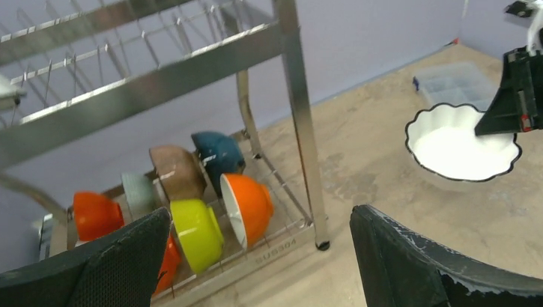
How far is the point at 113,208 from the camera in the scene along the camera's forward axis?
536 mm

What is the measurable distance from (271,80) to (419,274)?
0.70 m

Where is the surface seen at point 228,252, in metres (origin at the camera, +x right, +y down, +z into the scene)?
(-0.071, 0.166, 0.540)

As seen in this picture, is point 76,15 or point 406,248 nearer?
point 406,248

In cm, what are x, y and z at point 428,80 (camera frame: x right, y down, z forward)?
(35.6, -16.6, 71.8)

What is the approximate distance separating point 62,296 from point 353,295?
17.75 inches

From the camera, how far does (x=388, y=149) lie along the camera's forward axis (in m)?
0.64

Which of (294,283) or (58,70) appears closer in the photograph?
(294,283)

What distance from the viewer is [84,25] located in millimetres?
429

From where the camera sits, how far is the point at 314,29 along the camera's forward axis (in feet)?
2.39

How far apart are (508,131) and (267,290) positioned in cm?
40.1

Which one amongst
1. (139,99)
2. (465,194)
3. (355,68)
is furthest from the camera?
(355,68)

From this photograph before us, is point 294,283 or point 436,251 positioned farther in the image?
point 294,283

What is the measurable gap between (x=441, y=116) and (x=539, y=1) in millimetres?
173

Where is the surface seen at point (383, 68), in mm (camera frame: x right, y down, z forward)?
(306, -232, 870)

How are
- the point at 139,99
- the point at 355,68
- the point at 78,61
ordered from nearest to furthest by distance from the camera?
the point at 139,99
the point at 78,61
the point at 355,68

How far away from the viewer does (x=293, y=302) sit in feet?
1.53

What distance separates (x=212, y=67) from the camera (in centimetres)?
27.3

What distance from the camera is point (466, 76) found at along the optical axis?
703 millimetres

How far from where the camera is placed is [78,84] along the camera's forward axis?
0.59 metres

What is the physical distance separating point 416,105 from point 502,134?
1.058 feet

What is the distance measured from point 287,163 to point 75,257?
59.3cm

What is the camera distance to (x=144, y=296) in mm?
117
